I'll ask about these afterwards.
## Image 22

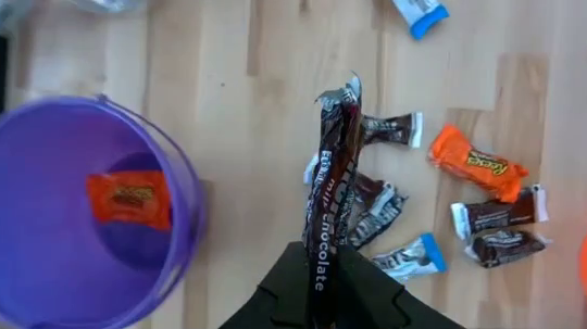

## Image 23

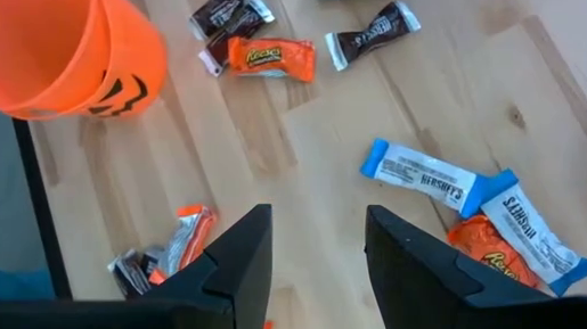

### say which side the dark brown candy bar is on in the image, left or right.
right

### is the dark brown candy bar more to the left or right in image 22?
right

